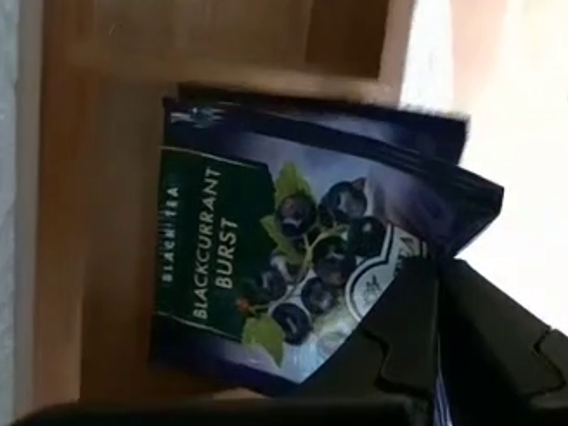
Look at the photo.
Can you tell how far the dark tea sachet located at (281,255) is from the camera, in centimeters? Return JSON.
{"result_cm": 13.1}
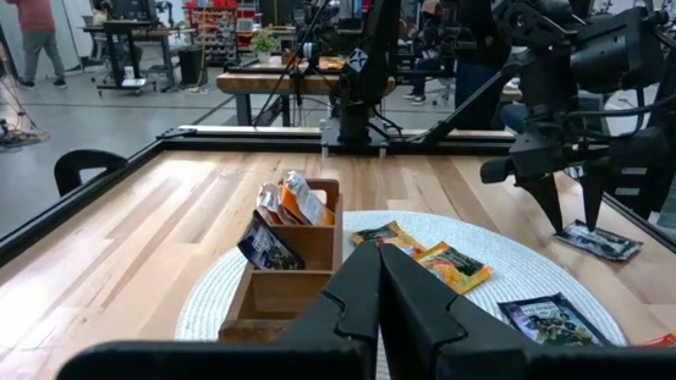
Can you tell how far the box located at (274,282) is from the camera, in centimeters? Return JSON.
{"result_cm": 31.3}
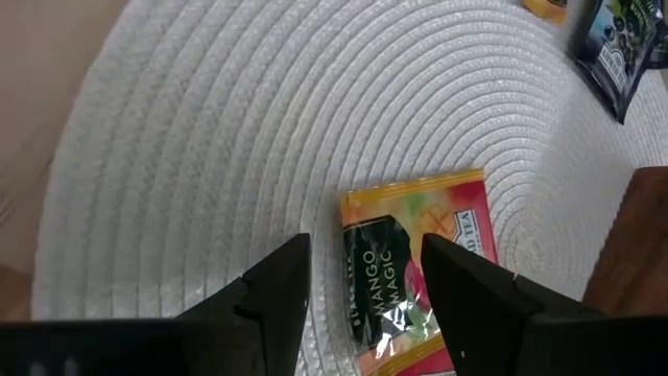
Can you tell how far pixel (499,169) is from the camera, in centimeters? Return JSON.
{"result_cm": 15.4}
